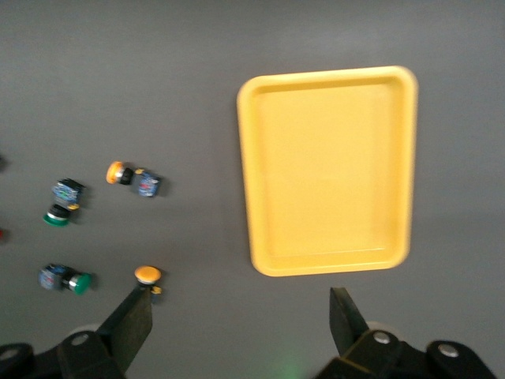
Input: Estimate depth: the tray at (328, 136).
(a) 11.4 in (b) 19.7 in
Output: (b) 19.7 in
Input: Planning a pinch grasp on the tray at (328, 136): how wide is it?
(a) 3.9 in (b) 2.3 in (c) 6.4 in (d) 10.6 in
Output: (d) 10.6 in
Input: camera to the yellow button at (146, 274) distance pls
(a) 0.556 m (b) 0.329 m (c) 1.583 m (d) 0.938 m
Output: (a) 0.556 m
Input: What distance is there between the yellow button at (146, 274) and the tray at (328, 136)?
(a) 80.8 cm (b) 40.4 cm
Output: (b) 40.4 cm
